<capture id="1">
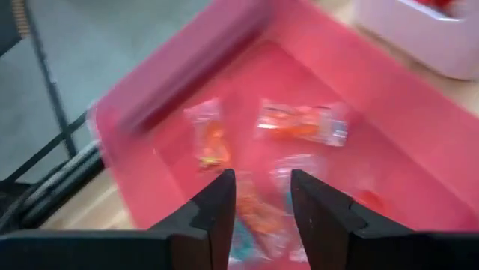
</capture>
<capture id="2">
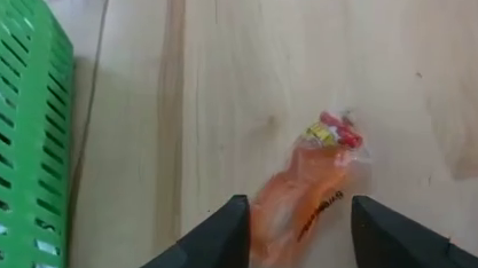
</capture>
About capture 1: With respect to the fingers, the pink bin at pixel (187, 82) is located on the left.
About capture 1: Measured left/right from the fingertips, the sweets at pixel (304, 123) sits 4 centimetres right.
